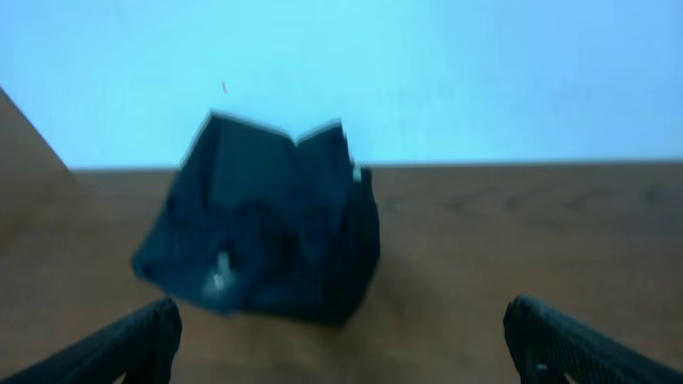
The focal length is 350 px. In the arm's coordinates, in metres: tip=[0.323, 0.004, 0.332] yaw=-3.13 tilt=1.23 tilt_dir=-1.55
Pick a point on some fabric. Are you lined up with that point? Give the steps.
Fabric: pixel (261, 243)
Going straight down, the gripper lands: below the image
Gap right in the image ≈ -0.103 m
Gap up in the image ≈ 0.207 m
Image right, in the arm's axes = (cos(yaw), sin(yaw)) = (cos(-3.13), sin(-3.13)) = (-1.000, -0.012)
Image up, in the arm's axes = (-sin(yaw), cos(yaw)) = (0.012, -1.000)
Move = gap right · image right + gap up · image up = -0.103 · (-1.000, -0.012) + 0.207 · (0.012, -1.000) = (0.105, -0.206) m
Goal = tip + move = (0.323, 0.004) + (0.105, -0.206) = (0.428, -0.202) m
Length of the move = √(0.105² + (-0.206)²) = 0.231 m
Lined up (within 0.02 m)? 0.231 ≥ 0.02, so no
